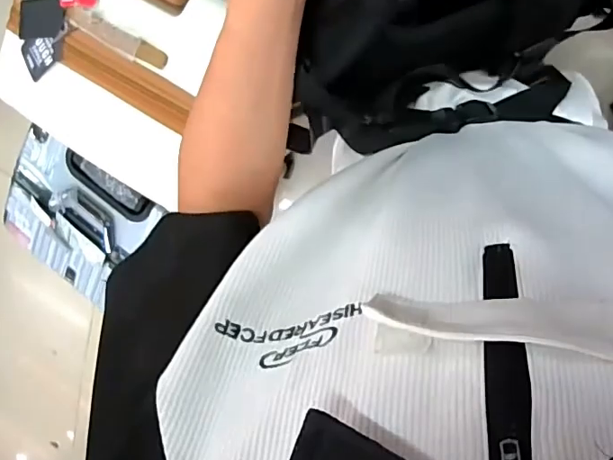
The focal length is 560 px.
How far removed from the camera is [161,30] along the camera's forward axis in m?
0.73

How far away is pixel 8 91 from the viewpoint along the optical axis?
2.894 ft

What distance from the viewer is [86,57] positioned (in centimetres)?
78.0

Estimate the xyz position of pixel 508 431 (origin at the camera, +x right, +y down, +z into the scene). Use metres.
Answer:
(0.068, 0.073, 0.177)

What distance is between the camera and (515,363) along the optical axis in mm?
198

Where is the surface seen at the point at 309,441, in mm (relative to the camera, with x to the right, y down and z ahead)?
(-1, 76, 189)

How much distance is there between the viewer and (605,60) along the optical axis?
137.8 cm

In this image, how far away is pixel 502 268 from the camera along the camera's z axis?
0.25 m

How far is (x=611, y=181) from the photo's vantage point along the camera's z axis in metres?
0.30

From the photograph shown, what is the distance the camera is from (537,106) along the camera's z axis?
41.9cm

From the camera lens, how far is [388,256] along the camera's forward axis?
11.10 inches
